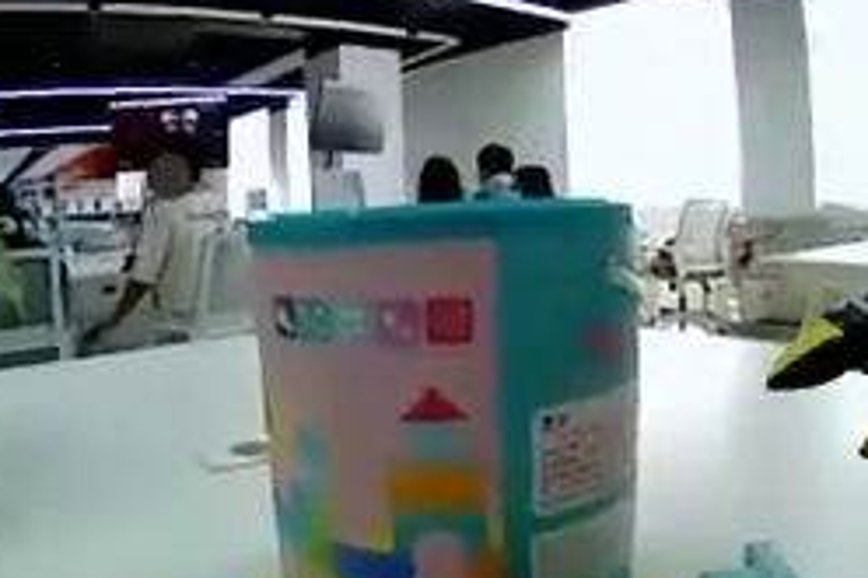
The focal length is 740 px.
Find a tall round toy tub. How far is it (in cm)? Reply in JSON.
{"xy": [446, 341], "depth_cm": 29.5}
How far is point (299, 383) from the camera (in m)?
0.32
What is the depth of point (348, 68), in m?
6.18
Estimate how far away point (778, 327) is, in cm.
431.4
